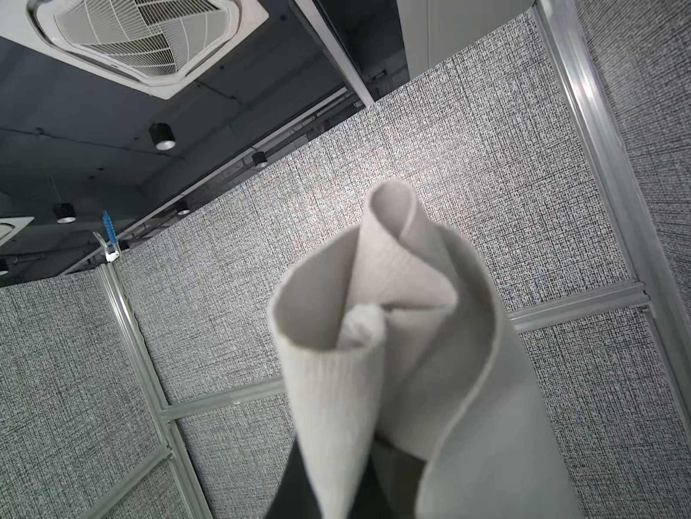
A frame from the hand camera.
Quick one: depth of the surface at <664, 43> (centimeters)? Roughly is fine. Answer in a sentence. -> From the viewpoint of this photo, the surface at <664, 43> is 34 centimeters away.
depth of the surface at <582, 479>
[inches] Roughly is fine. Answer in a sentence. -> From the lens, the surface at <582, 479> is about 24 inches away.
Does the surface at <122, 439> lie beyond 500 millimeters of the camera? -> yes
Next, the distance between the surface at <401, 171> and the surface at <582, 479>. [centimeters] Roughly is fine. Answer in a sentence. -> The surface at <401, 171> and the surface at <582, 479> are 67 centimeters apart.
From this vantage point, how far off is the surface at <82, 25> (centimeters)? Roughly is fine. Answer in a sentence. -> From the viewpoint of this photo, the surface at <82, 25> is 129 centimeters away.
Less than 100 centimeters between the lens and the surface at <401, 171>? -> yes
